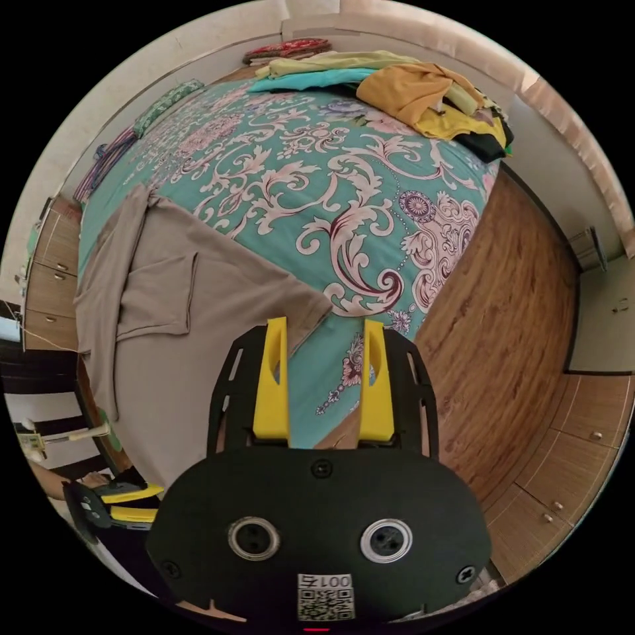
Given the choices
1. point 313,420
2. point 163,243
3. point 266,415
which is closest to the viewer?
point 266,415

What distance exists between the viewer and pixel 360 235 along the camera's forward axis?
0.178m

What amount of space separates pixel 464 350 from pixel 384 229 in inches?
31.32

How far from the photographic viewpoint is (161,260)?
21.6 cm

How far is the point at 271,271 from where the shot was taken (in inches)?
7.26

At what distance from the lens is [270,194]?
0.206 meters

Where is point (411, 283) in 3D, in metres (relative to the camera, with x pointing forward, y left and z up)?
(0.169, -0.094, 0.041)

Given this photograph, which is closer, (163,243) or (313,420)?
(313,420)

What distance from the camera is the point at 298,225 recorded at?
19.2 centimetres

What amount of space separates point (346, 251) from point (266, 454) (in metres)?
0.179

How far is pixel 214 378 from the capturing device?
7.16 inches

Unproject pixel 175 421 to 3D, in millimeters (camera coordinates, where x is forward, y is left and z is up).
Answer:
(183, 187, -127)

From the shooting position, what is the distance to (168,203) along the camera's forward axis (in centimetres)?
22.0

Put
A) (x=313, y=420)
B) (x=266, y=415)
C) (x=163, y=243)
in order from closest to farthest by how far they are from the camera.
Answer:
(x=266, y=415) → (x=313, y=420) → (x=163, y=243)

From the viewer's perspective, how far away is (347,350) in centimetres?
16.9

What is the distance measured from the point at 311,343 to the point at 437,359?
2.424 ft

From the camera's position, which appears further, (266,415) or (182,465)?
(182,465)

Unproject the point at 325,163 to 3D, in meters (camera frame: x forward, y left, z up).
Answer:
(0.204, -0.011, 0.227)

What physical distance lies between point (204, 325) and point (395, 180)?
0.295 meters

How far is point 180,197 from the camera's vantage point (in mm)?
235

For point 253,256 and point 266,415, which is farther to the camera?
point 253,256

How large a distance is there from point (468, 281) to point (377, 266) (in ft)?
2.810

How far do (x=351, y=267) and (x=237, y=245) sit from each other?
13.3cm
